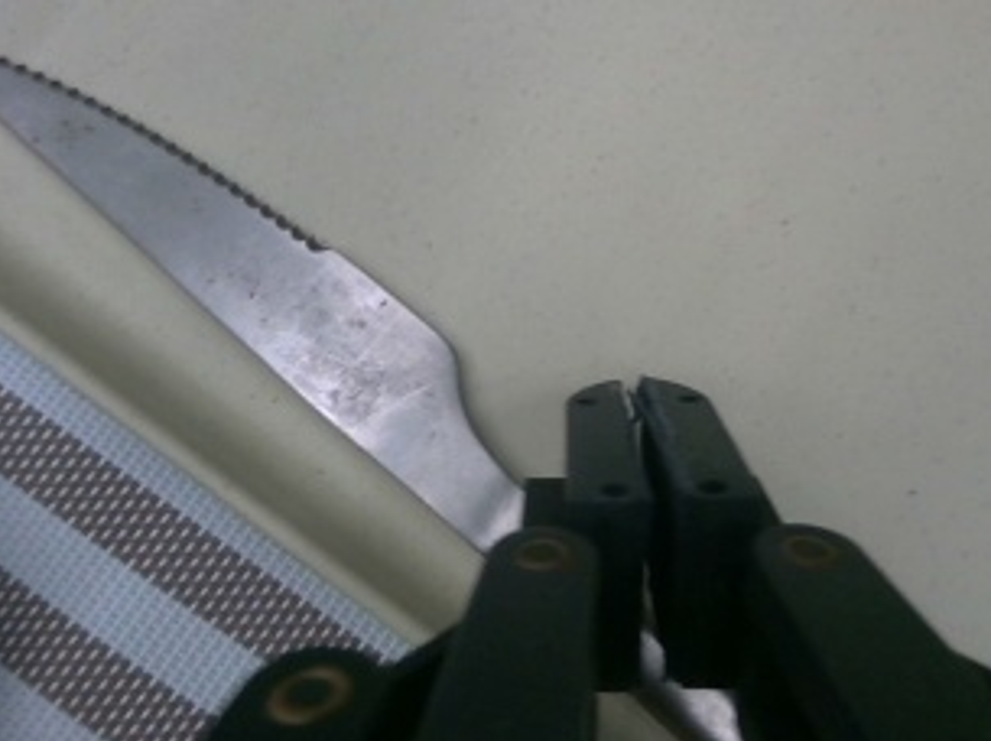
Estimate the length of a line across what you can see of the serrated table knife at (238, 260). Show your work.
True span ≈ 1.8 cm
Edges: (202, 303), (278, 214)
Span in the image = √((278 − 202)² + (303 − 214)²) = 117 px
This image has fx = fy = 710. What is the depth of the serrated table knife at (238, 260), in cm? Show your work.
Distance from the camera = focal length × true span / span in the image = 710 × 1.8 / 117 = 10.9 cm
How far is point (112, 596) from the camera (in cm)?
10.9
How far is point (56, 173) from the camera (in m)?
0.111
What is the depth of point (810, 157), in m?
0.117
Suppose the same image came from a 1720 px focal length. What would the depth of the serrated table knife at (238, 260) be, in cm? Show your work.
Distance from the camera = focal length × true span / span in the image = 1720 × 1.8 / 117 = 26.5 cm
